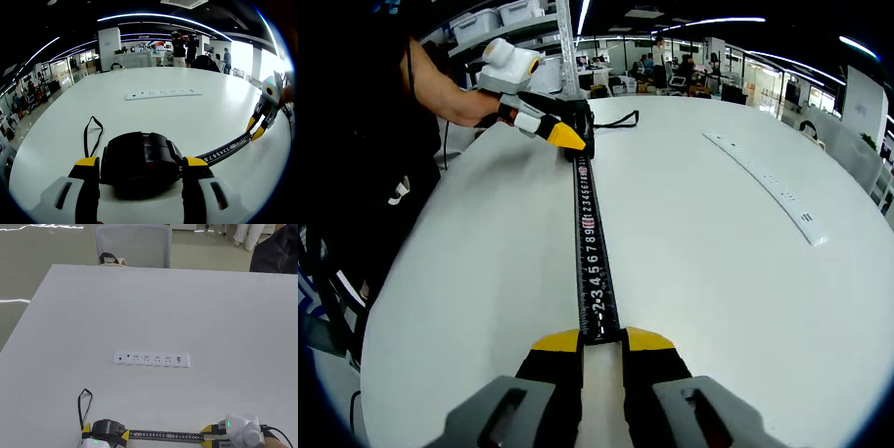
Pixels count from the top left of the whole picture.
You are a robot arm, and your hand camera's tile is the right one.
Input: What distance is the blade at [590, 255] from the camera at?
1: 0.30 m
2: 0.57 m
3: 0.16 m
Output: 3
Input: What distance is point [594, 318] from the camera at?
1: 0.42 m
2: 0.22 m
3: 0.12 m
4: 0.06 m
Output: 3
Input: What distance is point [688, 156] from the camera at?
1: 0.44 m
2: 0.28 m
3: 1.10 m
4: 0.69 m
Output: 2
